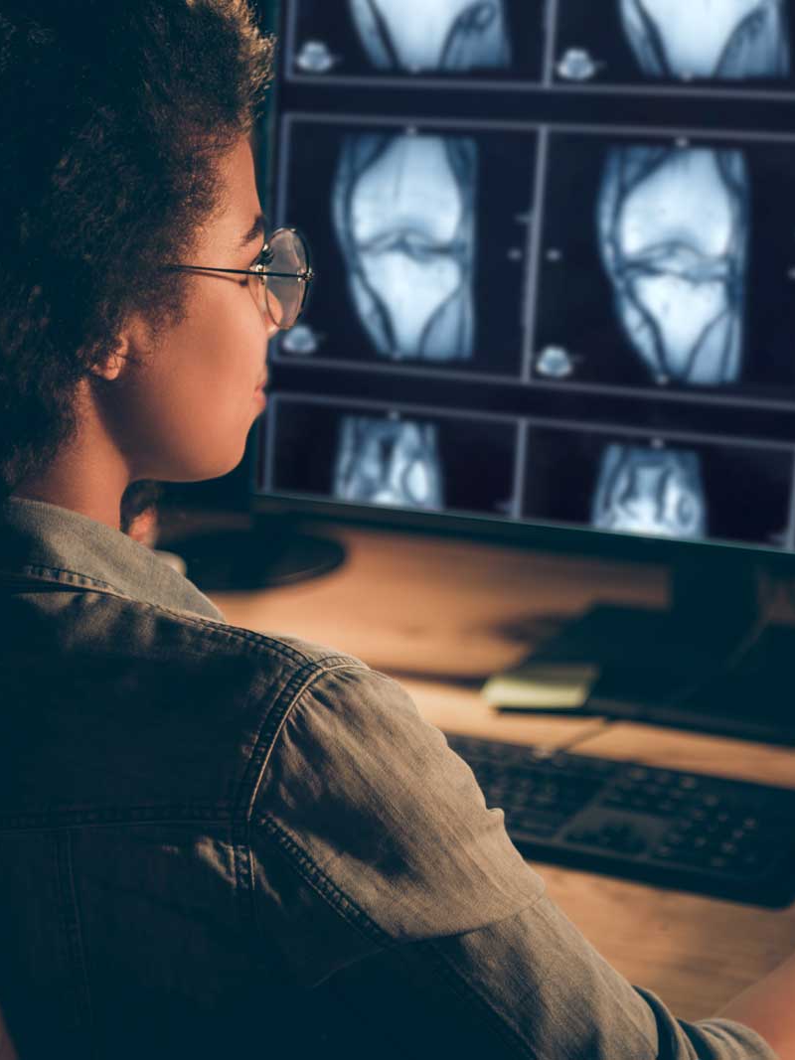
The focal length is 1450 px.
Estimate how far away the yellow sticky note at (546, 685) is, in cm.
131.3
